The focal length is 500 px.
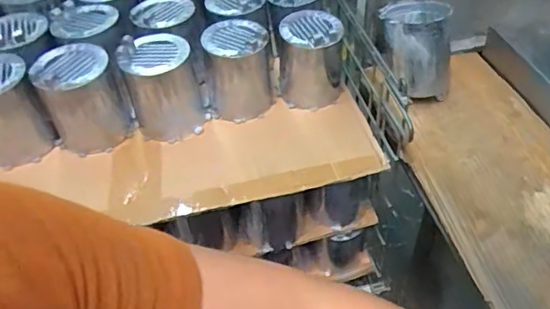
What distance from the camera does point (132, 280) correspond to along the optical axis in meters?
0.27

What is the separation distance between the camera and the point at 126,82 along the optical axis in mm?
655

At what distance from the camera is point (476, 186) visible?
23.19 inches

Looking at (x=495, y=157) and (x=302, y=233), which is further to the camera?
(x=302, y=233)

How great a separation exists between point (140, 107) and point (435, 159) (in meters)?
0.39

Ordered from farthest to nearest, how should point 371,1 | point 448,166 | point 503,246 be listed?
point 371,1 > point 448,166 > point 503,246

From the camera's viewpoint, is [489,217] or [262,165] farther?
[262,165]

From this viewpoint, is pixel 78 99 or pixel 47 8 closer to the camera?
pixel 78 99

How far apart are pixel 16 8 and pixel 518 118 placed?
715mm

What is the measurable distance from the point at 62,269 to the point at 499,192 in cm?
49.8

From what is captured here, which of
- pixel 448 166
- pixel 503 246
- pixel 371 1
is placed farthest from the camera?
pixel 371 1

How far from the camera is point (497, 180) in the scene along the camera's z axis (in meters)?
0.60

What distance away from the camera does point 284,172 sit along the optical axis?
25.67 inches

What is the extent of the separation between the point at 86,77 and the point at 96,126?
6.2cm

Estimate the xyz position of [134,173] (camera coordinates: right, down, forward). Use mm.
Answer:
(-174, 22, 667)

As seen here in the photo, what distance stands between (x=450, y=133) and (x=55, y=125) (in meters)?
0.51

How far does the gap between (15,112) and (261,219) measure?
32.9cm

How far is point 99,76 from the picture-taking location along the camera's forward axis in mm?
636

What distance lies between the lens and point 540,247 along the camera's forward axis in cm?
52.5

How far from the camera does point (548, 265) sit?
510 millimetres

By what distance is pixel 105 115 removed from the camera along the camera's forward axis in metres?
0.67

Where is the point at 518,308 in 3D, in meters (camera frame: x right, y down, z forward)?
(0.242, 0.153, 0.489)

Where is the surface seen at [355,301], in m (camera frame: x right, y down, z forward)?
(0.057, 0.101, 0.355)
